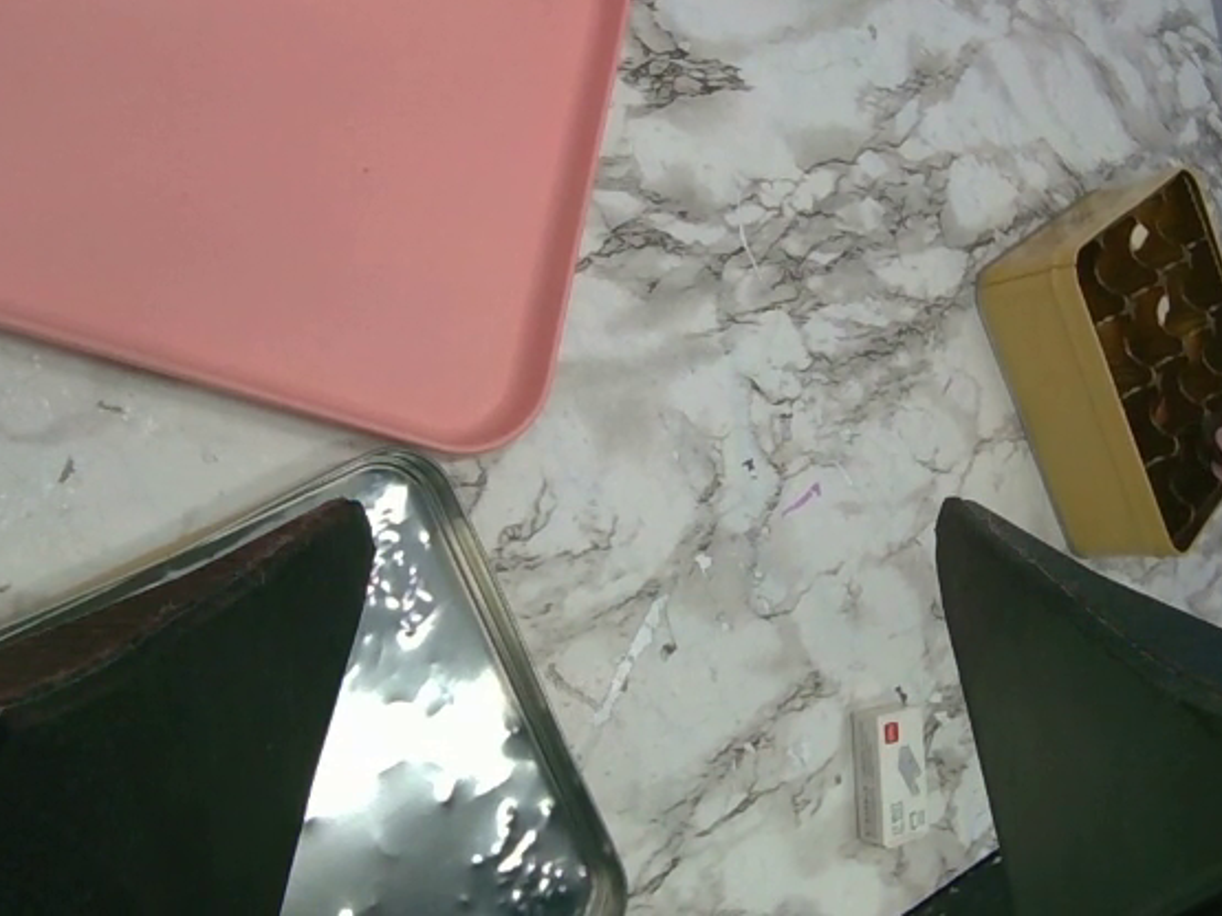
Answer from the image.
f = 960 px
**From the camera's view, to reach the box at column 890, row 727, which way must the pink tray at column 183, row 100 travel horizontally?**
Right.

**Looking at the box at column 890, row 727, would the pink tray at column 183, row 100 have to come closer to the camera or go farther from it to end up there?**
Farther.

